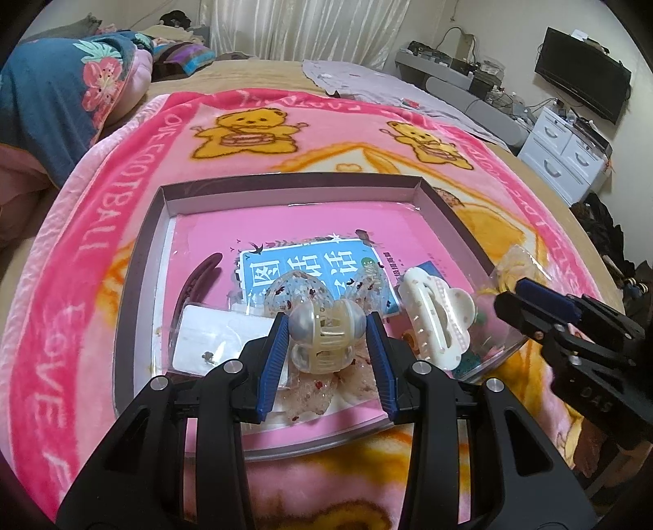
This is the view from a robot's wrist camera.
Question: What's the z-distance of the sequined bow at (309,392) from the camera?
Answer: 0.124 metres

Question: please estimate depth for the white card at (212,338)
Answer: 0.121 metres

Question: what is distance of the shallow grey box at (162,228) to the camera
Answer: 0.203 metres

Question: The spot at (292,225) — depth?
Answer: 0.243 metres

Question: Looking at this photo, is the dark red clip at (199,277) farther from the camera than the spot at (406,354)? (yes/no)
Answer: yes

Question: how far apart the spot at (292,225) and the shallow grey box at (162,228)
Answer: 0.130 metres

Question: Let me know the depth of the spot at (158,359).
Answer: 0.138 metres

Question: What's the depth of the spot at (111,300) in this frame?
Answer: 0.155 metres

